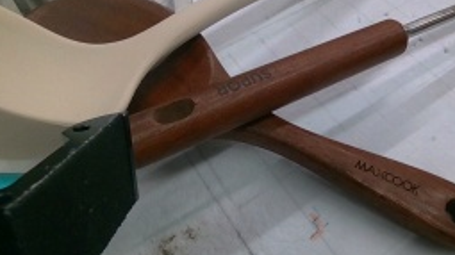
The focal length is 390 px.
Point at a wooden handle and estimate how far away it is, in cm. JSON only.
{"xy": [173, 125], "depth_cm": 14.2}
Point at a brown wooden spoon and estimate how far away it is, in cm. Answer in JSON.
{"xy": [95, 16], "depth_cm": 17.8}
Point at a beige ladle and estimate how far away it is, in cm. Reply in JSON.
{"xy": [6, 82], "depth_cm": 13.8}
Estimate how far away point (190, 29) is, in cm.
17.1
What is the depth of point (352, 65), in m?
0.164
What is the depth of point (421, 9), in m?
0.226
